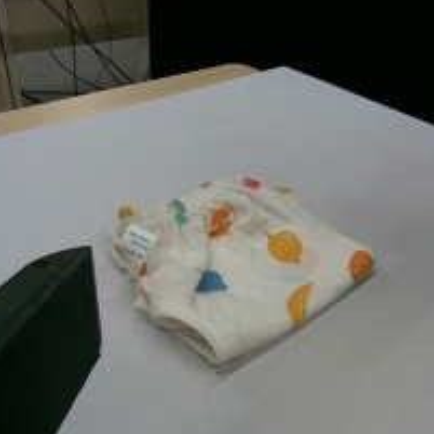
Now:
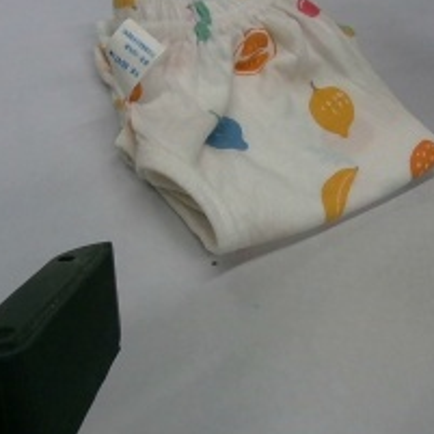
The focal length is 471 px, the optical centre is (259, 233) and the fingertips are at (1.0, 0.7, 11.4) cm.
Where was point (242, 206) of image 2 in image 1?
[229, 326]
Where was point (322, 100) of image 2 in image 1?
[276, 242]
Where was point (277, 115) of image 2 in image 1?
[245, 260]
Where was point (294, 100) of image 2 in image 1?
[256, 247]
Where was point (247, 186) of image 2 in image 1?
[230, 313]
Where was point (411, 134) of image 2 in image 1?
[347, 249]
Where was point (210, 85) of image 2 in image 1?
[193, 252]
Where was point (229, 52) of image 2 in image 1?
[202, 227]
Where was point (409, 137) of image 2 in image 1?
[345, 251]
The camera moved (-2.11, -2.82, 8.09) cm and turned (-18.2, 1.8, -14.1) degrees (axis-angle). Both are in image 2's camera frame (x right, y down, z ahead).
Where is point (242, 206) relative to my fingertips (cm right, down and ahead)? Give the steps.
Match in image 1: (229, 326)
Lens distortion: small
With the camera's turn undone = (229, 326) rotated by (18.2, -1.8, 14.1) degrees = (211, 165)
Disparity in y = 165 - 206 = -41 px
Pixels from centre = 165 - 233 = -68 px
Depth = (focal length * move down - pixels from centre * move ahead) / disparity = (471 * (-2.82) - (-68) * 8.09) / (-41) = (-1328.22 - (-550.12)) / (-41) = -778.1 / (-41) = 19.0 cm
Right of the camera = (x - centre x) * depth / focal length = (242 - 259) * 19.0 / 471 = -0.7 cm
Down from the camera = (y - centre y) * depth / focal length = (206 - 233) * 19.0 / 471 = -1.1 cm
Offset = (right, down, depth) - fingertips = (-0.7, -1.1, 19.0) - (1.0, 0.7, 11.4) = (-1.7, -1.8, 7.6) cm
Between the fingers? no
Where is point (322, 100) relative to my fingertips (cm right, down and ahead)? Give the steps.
Match in image 1: (276, 242)
Lens distortion: small
With the camera's turn undone = (276, 242) rotated by (18.2, -1.8, 14.1) degrees = (278, 92)
Disparity in x = 278 - 322 = -44 px
Pixels from centre = 278 - 259 = 19 px
Depth = (focal length * move right - pixels from centre * move ahead) / disparity = (471 * (-2.11) - 19 * 8.09) / (-44) = (-993.81 - 153.71) / (-44) = -1147.52 / (-44) = 26.1 cm
Right of the camera = (x - centre x) * depth / focal length = (322 - 259) * 26.1 / 471 = 3.5 cm
Down from the camera = (y - centre y) * depth / focal length = (100 - 233) * 26.1 / 471 = -7.4 cm
Offset = (right, down, depth) - fingertips = (3.5, -7.4, 26.1) - (1.0, 0.7, 11.4) = (2.5, -8.1, 14.7) cm
Between the fingers? no
